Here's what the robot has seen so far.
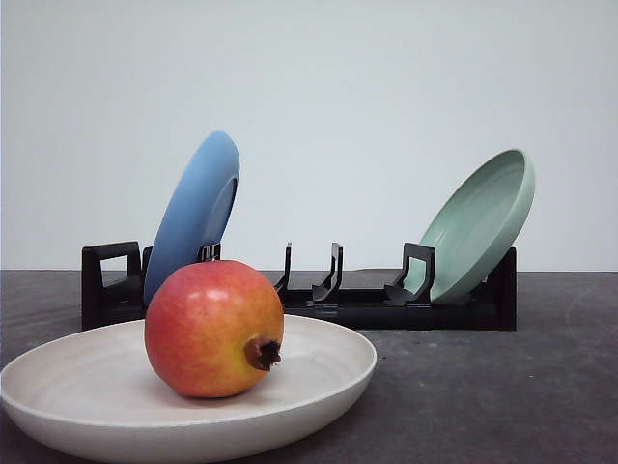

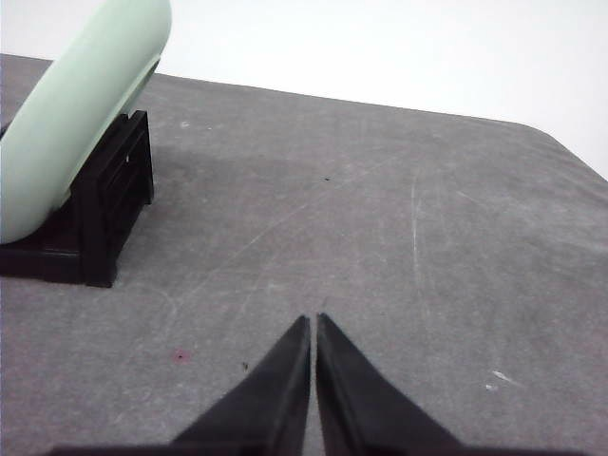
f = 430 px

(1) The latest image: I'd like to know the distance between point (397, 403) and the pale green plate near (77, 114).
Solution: That's roughly 19.5 cm.
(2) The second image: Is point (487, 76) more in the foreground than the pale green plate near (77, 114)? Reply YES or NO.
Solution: NO.
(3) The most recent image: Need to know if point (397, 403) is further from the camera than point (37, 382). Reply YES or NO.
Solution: NO.
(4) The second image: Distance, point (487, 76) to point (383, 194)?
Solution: Somewhere around 34.5 cm.
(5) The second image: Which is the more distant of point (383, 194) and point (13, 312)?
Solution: It's point (383, 194).
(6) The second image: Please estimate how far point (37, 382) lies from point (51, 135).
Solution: Approximately 12.5 cm.
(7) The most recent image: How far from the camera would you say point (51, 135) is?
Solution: Estimated at 19.7 cm.
